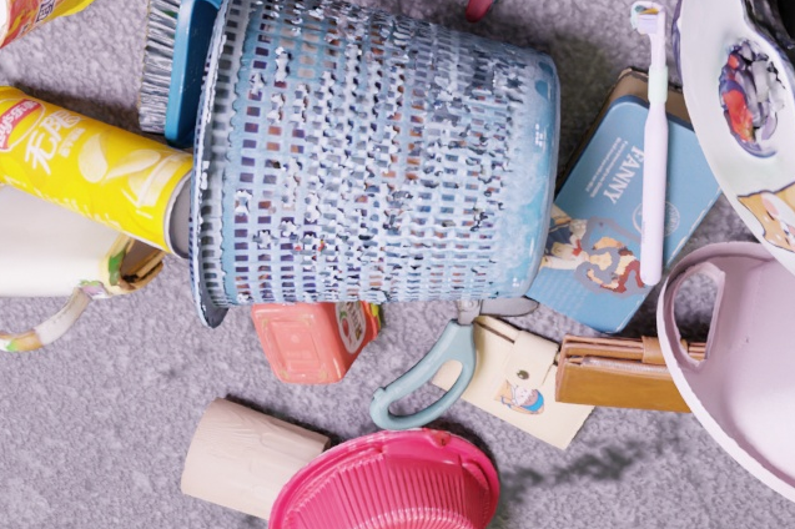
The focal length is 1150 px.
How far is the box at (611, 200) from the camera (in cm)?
73.4
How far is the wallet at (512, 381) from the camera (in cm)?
86.5
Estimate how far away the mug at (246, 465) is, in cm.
98.0
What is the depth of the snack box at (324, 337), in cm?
85.6
